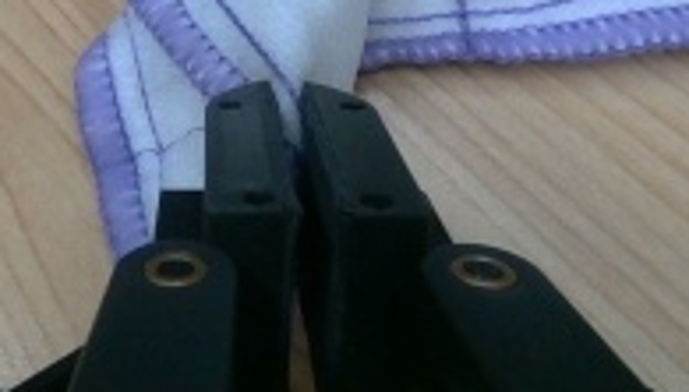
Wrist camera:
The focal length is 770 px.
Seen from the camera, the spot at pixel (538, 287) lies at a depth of 2.9 in.
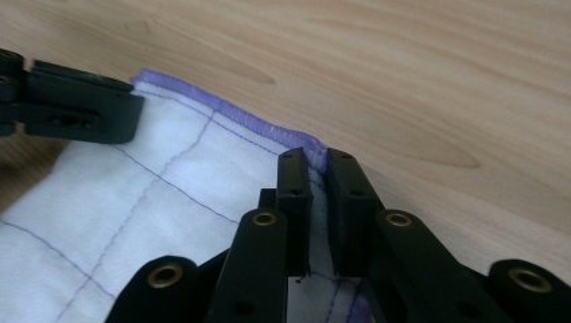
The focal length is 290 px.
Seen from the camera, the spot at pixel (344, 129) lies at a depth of 5.2 in.
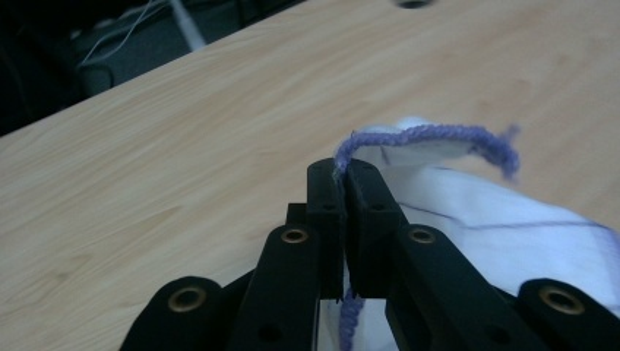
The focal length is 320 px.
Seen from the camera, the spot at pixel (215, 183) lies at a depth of 10.0 in.
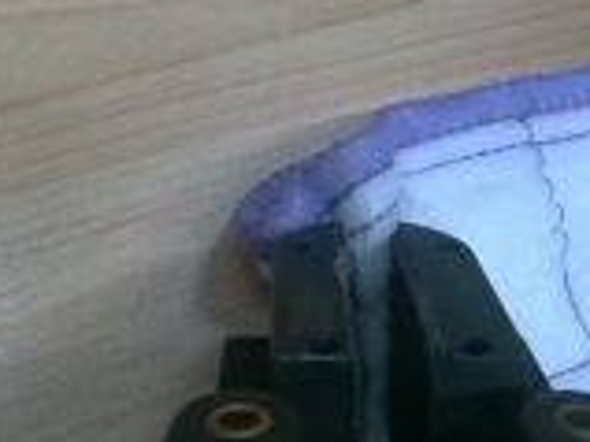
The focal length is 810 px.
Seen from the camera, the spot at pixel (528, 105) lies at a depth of 5.0 in.
